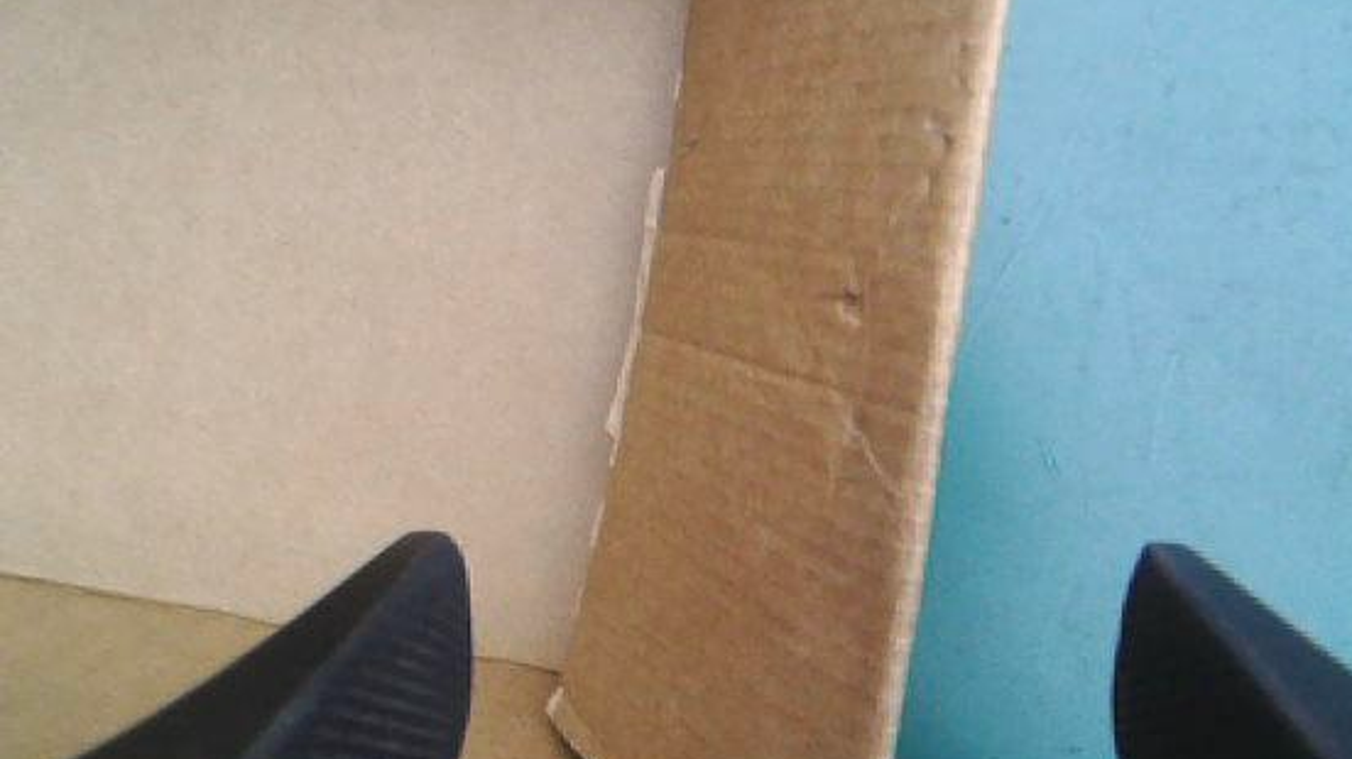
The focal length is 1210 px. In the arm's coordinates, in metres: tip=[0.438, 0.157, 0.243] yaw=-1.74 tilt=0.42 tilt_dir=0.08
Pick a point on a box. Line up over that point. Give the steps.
Box: pixel (346, 233)
Spot straight below the gripper: (858, 479)
Error right in the image: about -0.118 m
Error up in the image: about 0.054 m
Image right, in the arm's axes = (cos(yaw), sin(yaw)) = (cos(-1.74), sin(-1.74)) = (-0.168, -0.986)
Image up, in the arm's axes = (-sin(yaw), cos(yaw)) = (0.986, -0.168)
Move = error right * image right + error up * image up = -0.118 * (-0.168, -0.986) + 0.054 * (0.986, -0.168) = (0.073, 0.107) m
New position = tip + move = (0.438, 0.157) + (0.073, 0.107) = (0.511, 0.264) m
Length of the move = sqrt(0.073^2 + 0.107^2) = 0.130 m
Lined up to begin with (within 0.02 m)? 0.130 >= 0.02, so no
